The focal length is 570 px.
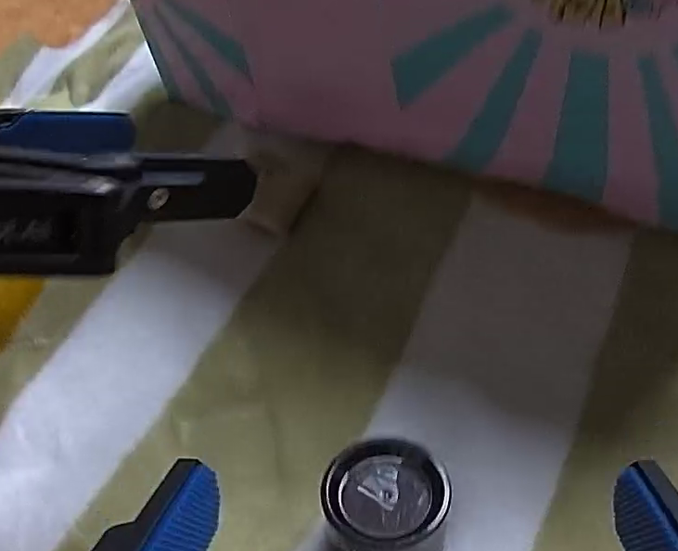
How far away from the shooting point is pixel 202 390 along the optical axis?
0.672ft

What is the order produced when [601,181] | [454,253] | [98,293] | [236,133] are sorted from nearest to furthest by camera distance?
[601,181] → [454,253] → [98,293] → [236,133]

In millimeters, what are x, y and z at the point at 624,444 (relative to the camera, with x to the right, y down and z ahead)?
(86, 51, 152)

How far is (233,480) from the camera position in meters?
0.18

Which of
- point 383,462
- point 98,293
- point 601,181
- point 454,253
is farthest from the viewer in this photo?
point 98,293

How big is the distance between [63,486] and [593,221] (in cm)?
22.3

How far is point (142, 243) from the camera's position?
25.9cm

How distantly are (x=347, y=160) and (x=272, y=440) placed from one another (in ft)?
0.42

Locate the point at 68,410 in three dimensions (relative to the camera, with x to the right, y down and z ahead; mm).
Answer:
(-111, 52, 207)

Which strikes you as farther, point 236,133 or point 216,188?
point 236,133

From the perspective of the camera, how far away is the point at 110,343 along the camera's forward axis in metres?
0.23

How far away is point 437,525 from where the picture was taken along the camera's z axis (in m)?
0.14

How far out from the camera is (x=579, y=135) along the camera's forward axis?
179 mm

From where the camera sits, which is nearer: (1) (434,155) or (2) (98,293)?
(1) (434,155)

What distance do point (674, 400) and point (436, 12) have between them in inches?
5.90

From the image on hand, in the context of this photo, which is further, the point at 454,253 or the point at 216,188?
the point at 454,253

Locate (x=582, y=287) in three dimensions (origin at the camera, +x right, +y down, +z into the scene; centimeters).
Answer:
(8.5, 0.3, 18.8)

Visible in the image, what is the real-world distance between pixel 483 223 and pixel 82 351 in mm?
175

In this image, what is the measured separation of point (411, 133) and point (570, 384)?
0.380 ft

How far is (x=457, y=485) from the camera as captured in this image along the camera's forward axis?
0.16 m

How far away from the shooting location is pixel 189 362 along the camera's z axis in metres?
0.21

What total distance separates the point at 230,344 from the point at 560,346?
0.12 metres

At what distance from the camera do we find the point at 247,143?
27.3cm
